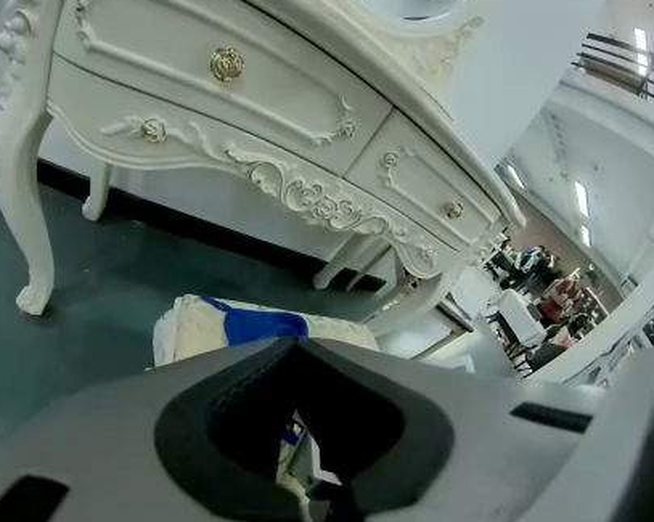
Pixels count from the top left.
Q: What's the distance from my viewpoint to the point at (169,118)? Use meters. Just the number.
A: 0.191
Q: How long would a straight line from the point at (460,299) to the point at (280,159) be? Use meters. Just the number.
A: 0.844
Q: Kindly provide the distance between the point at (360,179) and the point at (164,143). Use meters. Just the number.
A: 0.262
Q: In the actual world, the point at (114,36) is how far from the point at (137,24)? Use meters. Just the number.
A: 0.025
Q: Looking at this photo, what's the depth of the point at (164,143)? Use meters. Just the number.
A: 0.209
